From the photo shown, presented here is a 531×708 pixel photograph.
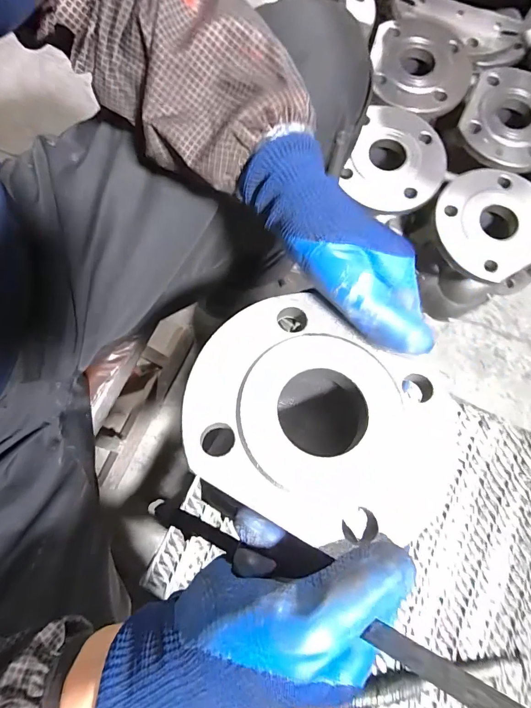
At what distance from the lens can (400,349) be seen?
211mm

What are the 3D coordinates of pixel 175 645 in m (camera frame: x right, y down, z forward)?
(-0.041, 0.134, 0.167)

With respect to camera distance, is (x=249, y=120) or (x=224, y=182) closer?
(x=249, y=120)

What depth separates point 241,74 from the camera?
217 mm

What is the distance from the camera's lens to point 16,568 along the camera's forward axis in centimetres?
28.7

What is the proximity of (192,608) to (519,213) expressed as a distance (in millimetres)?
556

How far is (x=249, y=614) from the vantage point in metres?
0.16

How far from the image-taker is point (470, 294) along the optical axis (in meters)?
0.54

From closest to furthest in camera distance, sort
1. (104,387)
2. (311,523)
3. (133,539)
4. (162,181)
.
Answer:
(311,523), (162,181), (104,387), (133,539)

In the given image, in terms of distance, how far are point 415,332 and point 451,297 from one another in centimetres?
40.1

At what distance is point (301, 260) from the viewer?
0.22 metres

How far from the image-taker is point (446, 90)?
1.690ft

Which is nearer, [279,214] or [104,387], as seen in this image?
[279,214]

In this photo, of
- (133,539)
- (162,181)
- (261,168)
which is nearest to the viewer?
(261,168)

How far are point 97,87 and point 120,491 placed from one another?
2.005ft

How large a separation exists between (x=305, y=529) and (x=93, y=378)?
35.9cm

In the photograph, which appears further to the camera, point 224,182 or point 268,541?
point 224,182

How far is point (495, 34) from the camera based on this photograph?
554mm

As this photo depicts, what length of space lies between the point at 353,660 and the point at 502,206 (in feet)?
1.74

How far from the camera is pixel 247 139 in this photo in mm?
218

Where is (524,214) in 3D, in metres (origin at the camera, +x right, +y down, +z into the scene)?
(0.333, -0.180, 0.468)

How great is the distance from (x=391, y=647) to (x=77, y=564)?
0.866ft

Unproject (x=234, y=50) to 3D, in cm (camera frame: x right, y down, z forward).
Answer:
(-1.8, -18.1, 21.7)
